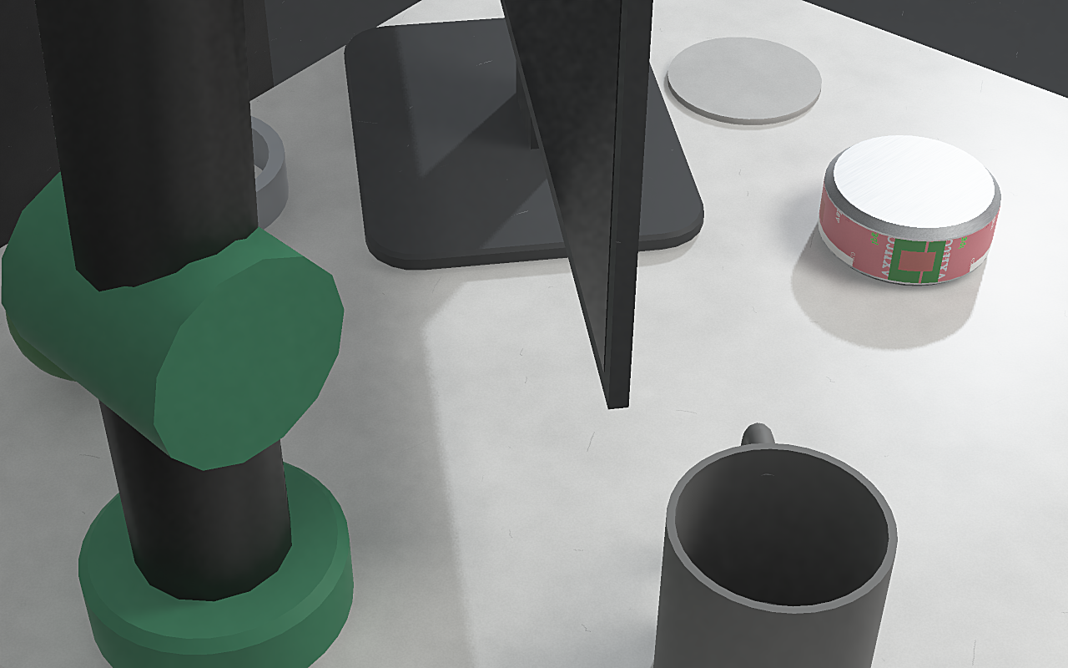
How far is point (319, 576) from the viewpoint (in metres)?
0.618

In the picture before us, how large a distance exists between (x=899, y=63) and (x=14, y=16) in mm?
618

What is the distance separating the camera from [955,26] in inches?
89.70

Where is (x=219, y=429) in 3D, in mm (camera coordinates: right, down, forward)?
(-101, 31, 537)

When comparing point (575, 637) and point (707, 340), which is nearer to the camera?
point (575, 637)

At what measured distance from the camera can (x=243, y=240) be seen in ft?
1.720

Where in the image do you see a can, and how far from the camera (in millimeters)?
[909, 210], 793 millimeters

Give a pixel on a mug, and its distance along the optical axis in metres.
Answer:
(774,555), 0.633 metres

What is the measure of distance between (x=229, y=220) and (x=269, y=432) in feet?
0.262

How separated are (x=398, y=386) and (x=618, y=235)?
201mm

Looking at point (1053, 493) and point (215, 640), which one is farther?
point (1053, 493)

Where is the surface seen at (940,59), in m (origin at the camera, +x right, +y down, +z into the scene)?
(0.234, -0.158, 0.962)

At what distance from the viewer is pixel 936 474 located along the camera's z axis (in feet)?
2.327

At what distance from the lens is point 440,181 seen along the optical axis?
0.851 meters

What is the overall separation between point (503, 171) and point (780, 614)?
37.4 centimetres

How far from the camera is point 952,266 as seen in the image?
31.34 inches

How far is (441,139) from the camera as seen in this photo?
0.879 m

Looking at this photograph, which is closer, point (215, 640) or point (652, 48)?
point (215, 640)

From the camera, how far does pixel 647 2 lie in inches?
20.49
